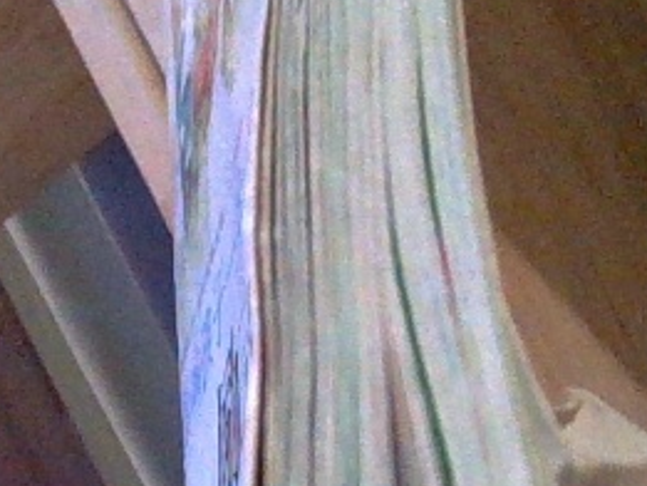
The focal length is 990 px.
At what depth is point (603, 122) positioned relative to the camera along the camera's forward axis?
39.4 centimetres

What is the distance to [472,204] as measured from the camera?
7.6cm

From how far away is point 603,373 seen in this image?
0.330 meters

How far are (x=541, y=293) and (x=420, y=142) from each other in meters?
0.250

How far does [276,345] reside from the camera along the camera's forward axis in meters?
0.076

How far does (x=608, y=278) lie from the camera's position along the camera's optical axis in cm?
35.3

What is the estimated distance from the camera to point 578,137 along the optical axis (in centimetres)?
37.4

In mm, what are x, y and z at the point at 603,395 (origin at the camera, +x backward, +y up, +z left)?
(-325, -50, -89)

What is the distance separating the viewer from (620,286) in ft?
1.176

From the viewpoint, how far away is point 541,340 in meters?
0.310

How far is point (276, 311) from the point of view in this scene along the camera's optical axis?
0.077 meters

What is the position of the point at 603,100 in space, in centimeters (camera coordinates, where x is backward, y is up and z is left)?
(-40.0, 5.3, -10.5)

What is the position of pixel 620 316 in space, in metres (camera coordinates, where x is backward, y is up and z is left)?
(-0.351, -0.026, -0.101)
